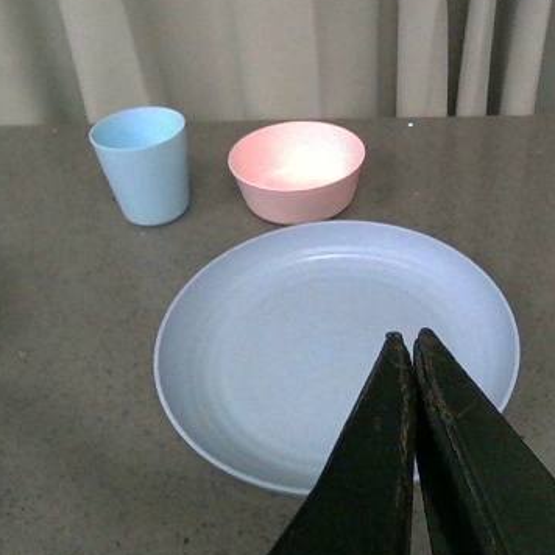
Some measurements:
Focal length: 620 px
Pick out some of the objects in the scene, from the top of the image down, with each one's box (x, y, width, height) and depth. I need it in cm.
light blue cup: [89, 106, 100, 120]; 48.4 cm
pink bowl: [228, 122, 137, 102]; 59.5 cm
white plate: [154, 221, 365, 273]; 39.9 cm

